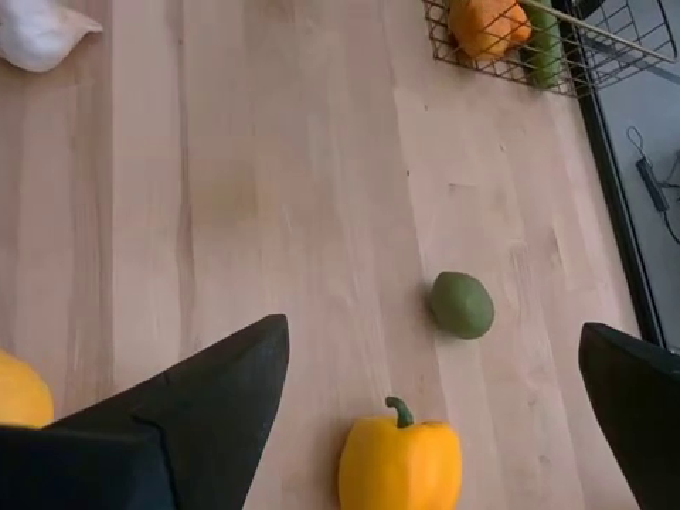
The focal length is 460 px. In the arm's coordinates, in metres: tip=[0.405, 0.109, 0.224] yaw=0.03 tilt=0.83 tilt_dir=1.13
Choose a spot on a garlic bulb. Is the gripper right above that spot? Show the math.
Garlic bulb: at (36, 29)
Spot straight below the gripper: (255, 395)
Error right in the image ≈ -0.156 m
Error up in the image ≈ 0.196 m
Image right, in the arm's axes = (cos(yaw), sin(yaw)) = (cos(0.03), sin(0.03)) = (1.000, 0.030)
Image up, in the arm's axes = (-sin(yaw), cos(yaw)) = (-0.030, 1.000)
Move = error right * image right + error up * image up = -0.156 * (1.000, 0.030) + 0.196 * (-0.030, 1.000) = (-0.162, 0.191) m
Target = tip + move = (0.405, 0.109) + (-0.162, 0.191) = (0.243, 0.300) m
Length of the move = sqrt((-0.162)^2 + 0.191^2) = 0.250 m
Lined up (within 0.02 m)? 0.250 >= 0.02, so no
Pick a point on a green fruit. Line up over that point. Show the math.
Green fruit: at (461, 299)
Spot straight below the gripper: (255, 395)
Error right in the image ≈ 0.148 m
Error up in the image ≈ 0.079 m
Image right, in the arm's axes = (cos(yaw), sin(yaw)) = (cos(0.03), sin(0.03)) = (1.000, 0.030)
Image up, in the arm's axes = (-sin(yaw), cos(yaw)) = (-0.030, 1.000)
Move = error right * image right + error up * image up = 0.148 * (1.000, 0.030) + 0.079 * (-0.030, 1.000) = (0.146, 0.083) m
Target = tip + move = (0.405, 0.109) + (0.146, 0.083) = (0.551, 0.192) m
Length of the move = sqrt(0.146^2 + 0.083^2) = 0.168 m
Lined up to begin with (within 0.02 m)? 0.168 >= 0.02, so no
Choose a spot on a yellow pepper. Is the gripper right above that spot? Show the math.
Yellow pepper: at (401, 465)
Spot straight below the gripper: (255, 395)
Error right in the image ≈ 0.079 m
Error up in the image ≈ -0.040 m
Image right, in the arm's axes = (cos(yaw), sin(yaw)) = (cos(0.03), sin(0.03)) = (1.000, 0.030)
Image up, in the arm's axes = (-sin(yaw), cos(yaw)) = (-0.030, 1.000)
Move = error right * image right + error up * image up = 0.079 * (1.000, 0.030) + (-0.040) * (-0.030, 1.000) = (0.080, -0.038) m
Target = tip + move = (0.405, 0.109) + (0.080, -0.038) = (0.485, 0.071) m
Length of the move = sqrt(0.080^2 + (-0.038)^2) = 0.089 m
Lined up (within 0.02 m)? 0.089 >= 0.02, so no
